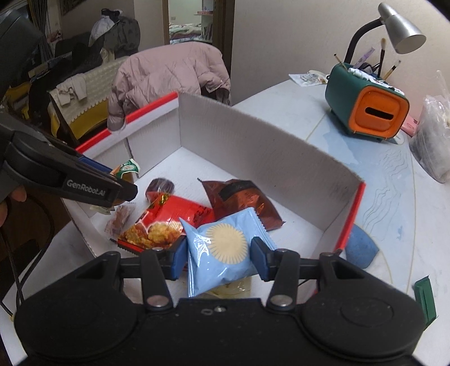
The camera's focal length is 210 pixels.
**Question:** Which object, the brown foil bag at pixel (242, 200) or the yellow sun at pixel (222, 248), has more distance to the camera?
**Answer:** The brown foil bag.

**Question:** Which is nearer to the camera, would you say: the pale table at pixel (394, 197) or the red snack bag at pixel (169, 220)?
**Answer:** The red snack bag.

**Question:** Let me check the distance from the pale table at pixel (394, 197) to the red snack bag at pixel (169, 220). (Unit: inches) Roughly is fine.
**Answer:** 16 inches.

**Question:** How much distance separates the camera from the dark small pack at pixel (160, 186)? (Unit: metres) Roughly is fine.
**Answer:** 0.27 metres.

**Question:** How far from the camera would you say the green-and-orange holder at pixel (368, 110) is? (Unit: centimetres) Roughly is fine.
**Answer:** 36 centimetres.

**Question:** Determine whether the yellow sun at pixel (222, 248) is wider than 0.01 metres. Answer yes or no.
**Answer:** Yes.

